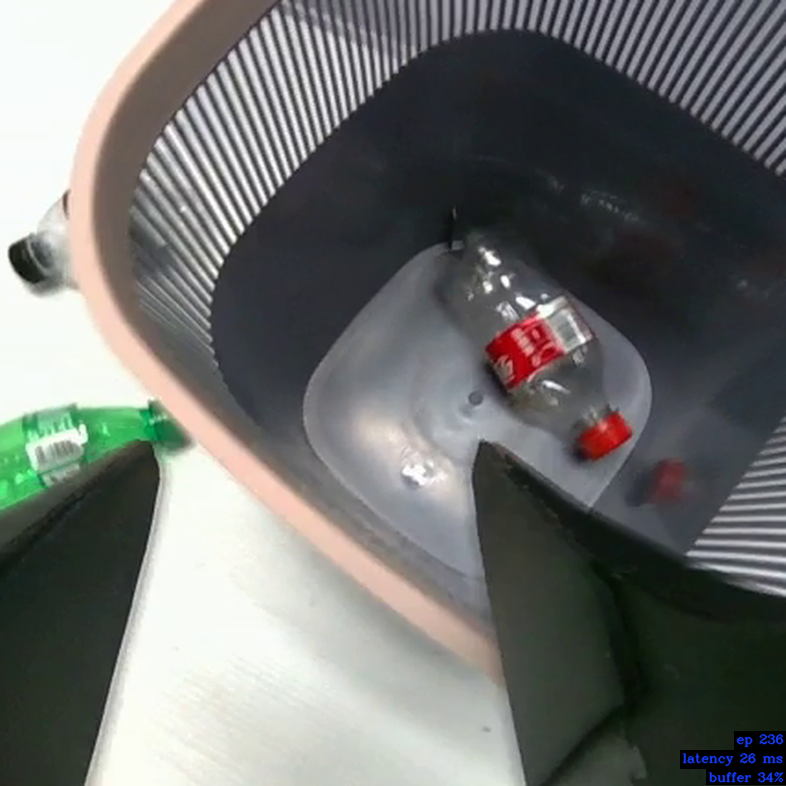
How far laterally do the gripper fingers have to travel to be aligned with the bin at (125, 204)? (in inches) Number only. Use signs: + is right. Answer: -2.4
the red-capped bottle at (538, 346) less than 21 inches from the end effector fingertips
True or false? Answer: true
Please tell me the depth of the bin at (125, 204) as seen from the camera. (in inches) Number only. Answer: 8.4
